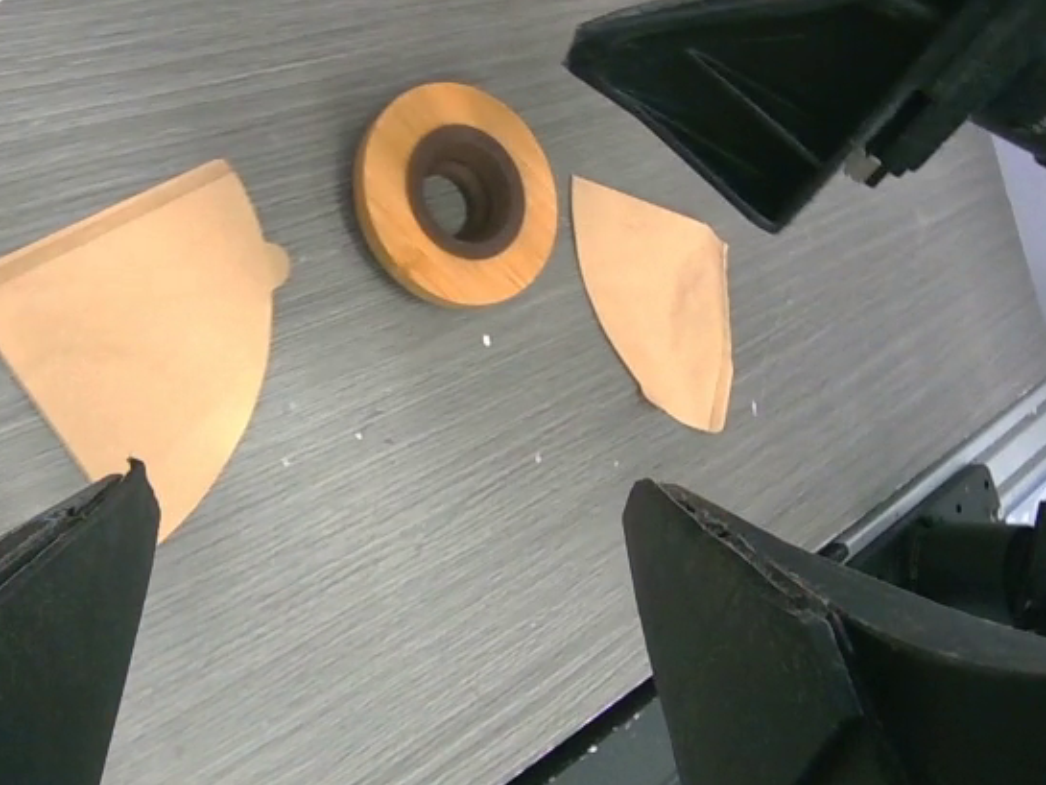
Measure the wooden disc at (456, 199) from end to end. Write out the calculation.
Physical size ≈ 10.0 cm
Opposite edges: (456, 85), (456, 306)
Apparent size = 306 − 85 = 221 px
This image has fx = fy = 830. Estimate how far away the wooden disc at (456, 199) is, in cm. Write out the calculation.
Distance = focal length × physical size ÷ apparent size = 830 × 10.0 ÷ 221 = 37.6 cm
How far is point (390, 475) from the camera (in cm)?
36.1
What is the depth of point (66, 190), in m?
0.308
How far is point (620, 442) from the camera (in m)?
0.427
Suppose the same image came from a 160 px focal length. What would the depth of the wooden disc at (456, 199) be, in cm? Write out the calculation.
Distance = focal length × physical size ÷ apparent size = 160 × 10.0 ÷ 221 = 7.2 cm
